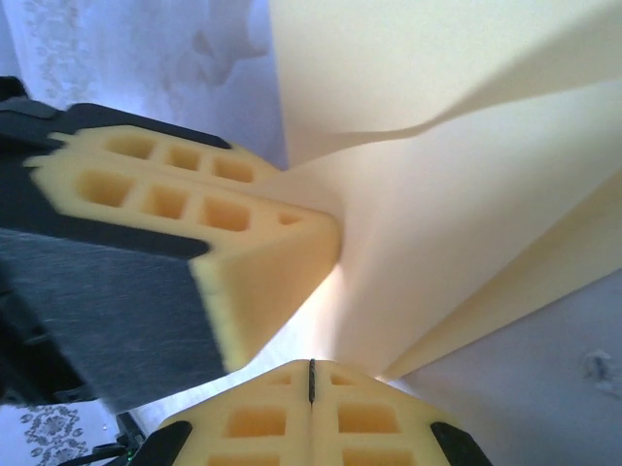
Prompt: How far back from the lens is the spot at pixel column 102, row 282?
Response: Roughly 6.6 centimetres.

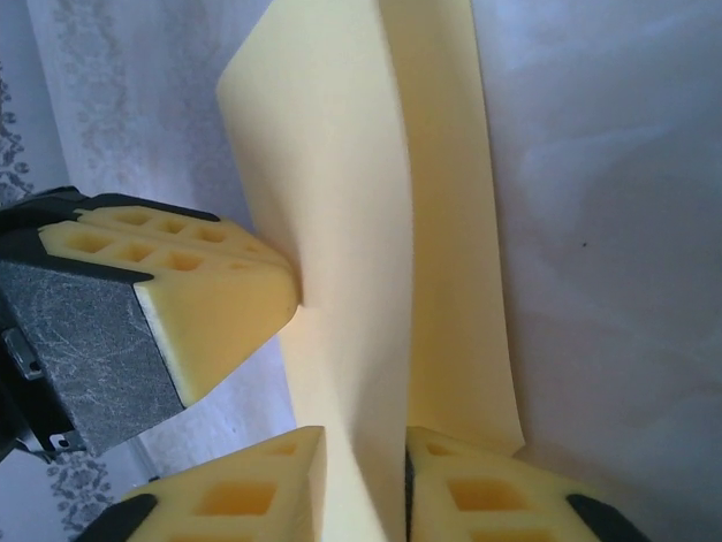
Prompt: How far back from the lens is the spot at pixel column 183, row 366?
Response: Roughly 10.7 centimetres.

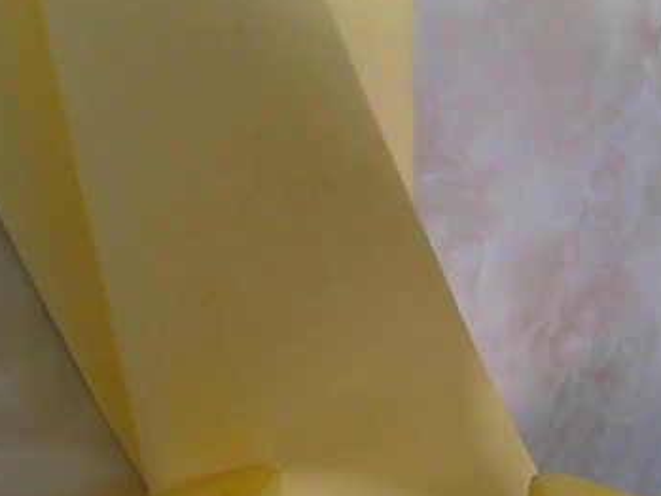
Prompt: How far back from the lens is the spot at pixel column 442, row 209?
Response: Roughly 13.4 centimetres.

